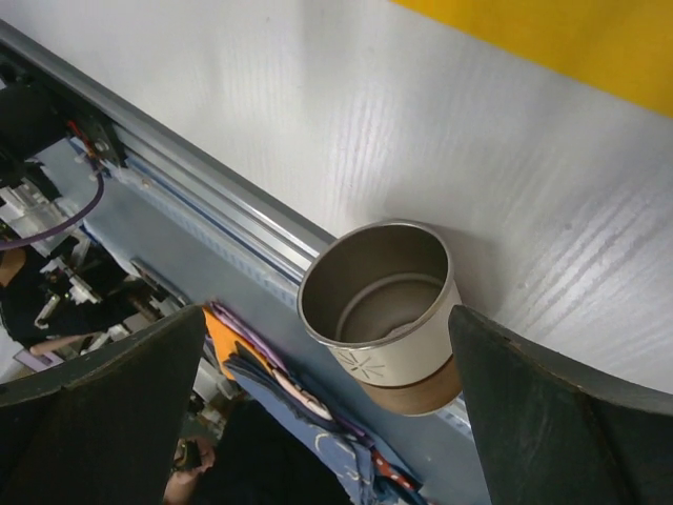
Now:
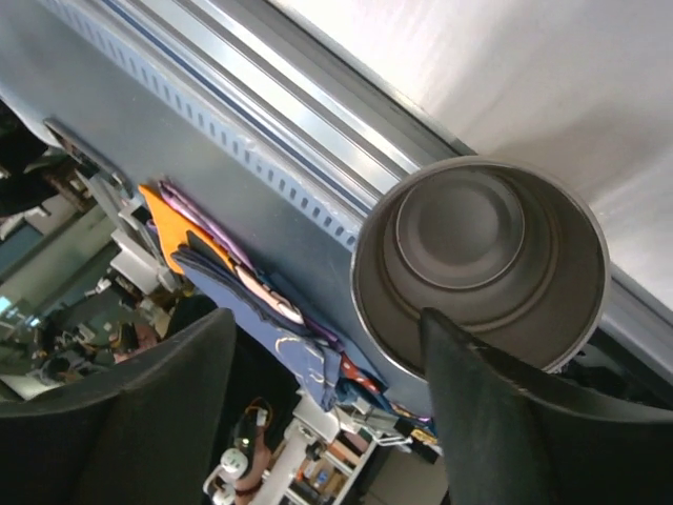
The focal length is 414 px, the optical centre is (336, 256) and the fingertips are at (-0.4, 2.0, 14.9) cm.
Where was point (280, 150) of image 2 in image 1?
[283, 278]
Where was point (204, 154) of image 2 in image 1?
[239, 281]
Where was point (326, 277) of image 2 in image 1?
[341, 374]
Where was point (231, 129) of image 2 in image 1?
[253, 265]
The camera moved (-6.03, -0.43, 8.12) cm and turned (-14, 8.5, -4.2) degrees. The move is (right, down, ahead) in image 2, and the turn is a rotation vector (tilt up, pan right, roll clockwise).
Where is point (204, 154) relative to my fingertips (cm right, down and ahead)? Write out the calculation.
Match in image 1: (239, 281)
Lens distortion: small
Without the rotation = (239, 281) rotated by (14, -8.5, 4.2) degrees = (171, 167)
Parallax in x = 171 − 204 = -33 px
Pixels from centre = 171 − 336 = -165 px
Depth = (focal length × move right − pixels from centre × move ahead) / parallax = (414 × (-6.03) − (-165) × 8.12) / (-33) = (-2496.42 − (-1339.8)) / (-33) = -1156.62 / (-33) = 35.0 cm
Right of the camera = (x − centre x) × depth / focal length = (204 − 336) × 35.0 / 414 = -11.2 cm
Down from the camera = (y − centre y) × depth / focal length = (154 − 256) × 35.0 / 414 = -8.6 cm
From the fingertips = (right, down, depth) − fingertips = (-11.2, -8.6, 35.0) − (-0.4, 2.0, 14.9) = (-10.8, -10.6, 20.1) cm
Between the fingers? no
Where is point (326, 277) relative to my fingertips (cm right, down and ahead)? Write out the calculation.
Match in image 1: (341, 374)
Lens distortion: small
Without the rotation = (341, 374) rotated by (14, -8.5, 4.2) degrees = (275, 268)
Parallax in x = 275 − 326 = -51 px
Pixels from centre = 275 − 336 = -61 px
Depth = (focal length × move right − pixels from centre × move ahead) / parallax = (414 × (-6.03) − (-61) × 8.12) / (-51) = (-2496.42 − (-495.32)) / (-51) = -2001.1 / (-51) = 39.2 cm
Right of the camera = (x − centre x) × depth / focal length = (326 − 336) × 39.2 / 414 = -0.9 cm
Down from the camera = (y − centre y) × depth / focal length = (277 − 256) × 39.2 / 414 = 2.0 cm
From the fingertips = (right, down, depth) − fingertips = (-0.9, 2.0, 39.2) − (-0.4, 2.0, 14.9) = (-0.5, 0.0, 24.3) cm
Between the fingers? no
